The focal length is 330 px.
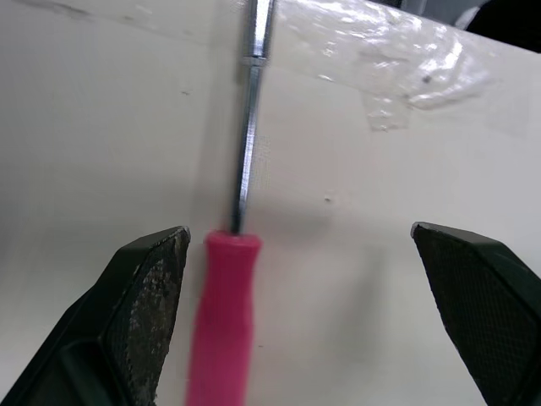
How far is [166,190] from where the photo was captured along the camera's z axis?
0.106m

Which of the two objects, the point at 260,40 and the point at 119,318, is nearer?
the point at 119,318

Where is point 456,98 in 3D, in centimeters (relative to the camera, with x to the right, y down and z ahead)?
(6.3, -3.8, 11.6)

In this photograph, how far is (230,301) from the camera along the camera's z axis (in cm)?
10.6

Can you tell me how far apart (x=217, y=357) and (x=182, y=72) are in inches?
3.58

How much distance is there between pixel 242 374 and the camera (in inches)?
4.36

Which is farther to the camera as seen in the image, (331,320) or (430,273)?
(331,320)

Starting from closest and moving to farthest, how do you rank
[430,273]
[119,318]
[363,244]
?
[119,318], [430,273], [363,244]

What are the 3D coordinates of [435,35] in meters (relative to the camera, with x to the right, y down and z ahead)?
(0.055, -0.060, 0.114)

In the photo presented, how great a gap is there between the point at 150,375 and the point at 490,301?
72 mm

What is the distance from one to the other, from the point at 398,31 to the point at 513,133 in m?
0.056

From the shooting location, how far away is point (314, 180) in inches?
4.40

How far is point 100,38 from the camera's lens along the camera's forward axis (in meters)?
0.099

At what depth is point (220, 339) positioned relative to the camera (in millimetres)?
106

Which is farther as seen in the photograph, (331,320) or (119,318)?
(331,320)

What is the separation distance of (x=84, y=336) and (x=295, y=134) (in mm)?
81

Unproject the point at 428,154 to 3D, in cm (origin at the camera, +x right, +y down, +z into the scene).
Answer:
(5.3, -1.8, 11.7)

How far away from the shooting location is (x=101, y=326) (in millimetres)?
56

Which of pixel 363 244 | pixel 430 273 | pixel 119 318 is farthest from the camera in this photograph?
pixel 363 244

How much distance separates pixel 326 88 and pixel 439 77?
0.041 metres

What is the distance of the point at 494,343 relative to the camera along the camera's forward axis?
0.221 ft

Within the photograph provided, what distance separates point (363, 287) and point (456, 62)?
0.281ft

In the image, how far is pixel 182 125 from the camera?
104mm
